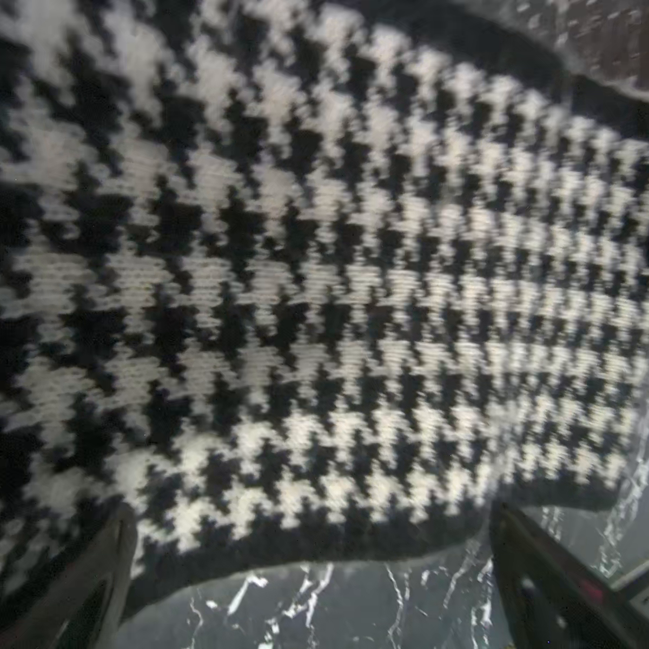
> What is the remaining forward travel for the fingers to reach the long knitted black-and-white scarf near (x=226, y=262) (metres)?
0.054
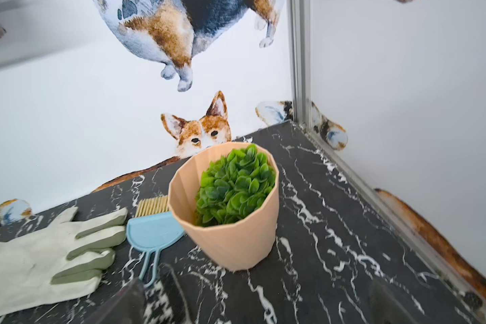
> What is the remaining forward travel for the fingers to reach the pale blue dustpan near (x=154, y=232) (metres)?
0.221
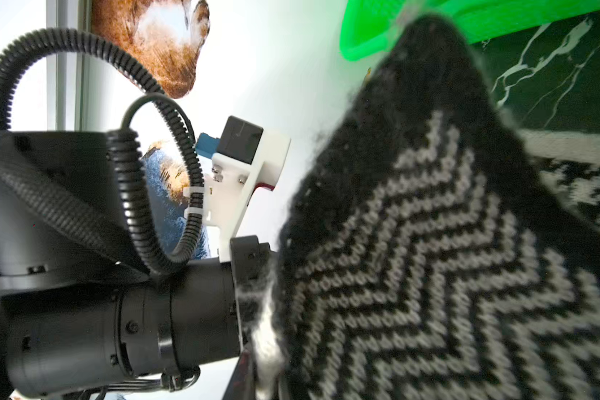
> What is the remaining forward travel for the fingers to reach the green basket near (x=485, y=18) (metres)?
0.177
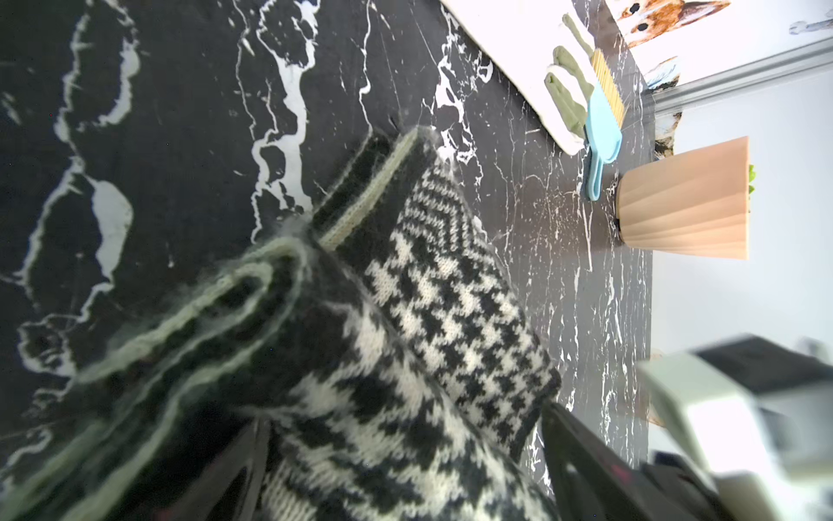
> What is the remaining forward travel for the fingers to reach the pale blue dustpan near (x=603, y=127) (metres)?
0.308
